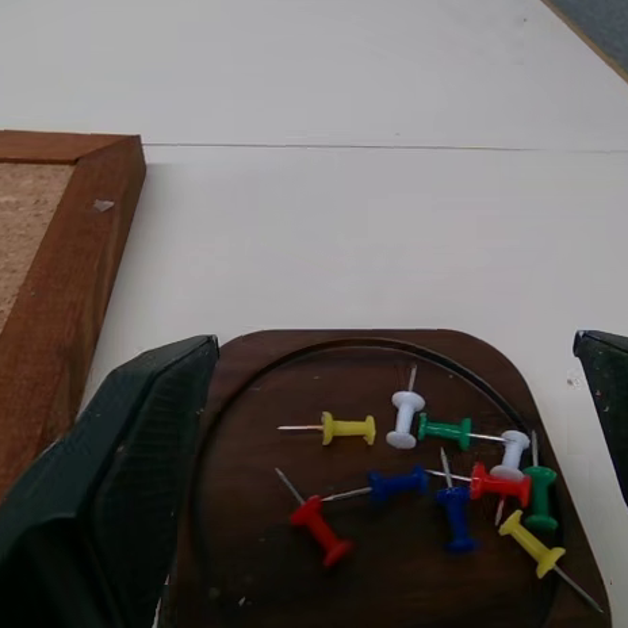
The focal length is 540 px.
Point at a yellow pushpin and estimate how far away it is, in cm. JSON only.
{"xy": [333, 428], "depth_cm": 15.0}
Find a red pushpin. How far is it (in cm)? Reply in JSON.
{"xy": [306, 516], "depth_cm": 13.2}
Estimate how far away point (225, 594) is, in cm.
11.9
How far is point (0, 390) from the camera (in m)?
0.127
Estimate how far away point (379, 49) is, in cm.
32.4
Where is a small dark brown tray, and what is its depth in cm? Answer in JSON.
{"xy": [249, 567], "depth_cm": 12.4}
